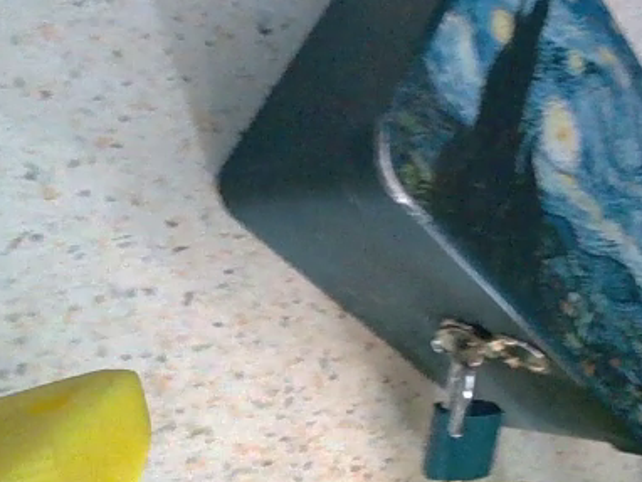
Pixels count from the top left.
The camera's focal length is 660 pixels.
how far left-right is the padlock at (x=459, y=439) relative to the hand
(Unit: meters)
0.019 m right, more or less.

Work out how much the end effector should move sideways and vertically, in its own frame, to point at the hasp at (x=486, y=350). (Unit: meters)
It's 0.025 m right and 0.065 m down.

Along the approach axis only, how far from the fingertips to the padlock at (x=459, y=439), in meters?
About 0.082 m.

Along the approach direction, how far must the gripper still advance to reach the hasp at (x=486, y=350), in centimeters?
Around 8.3 cm to go.

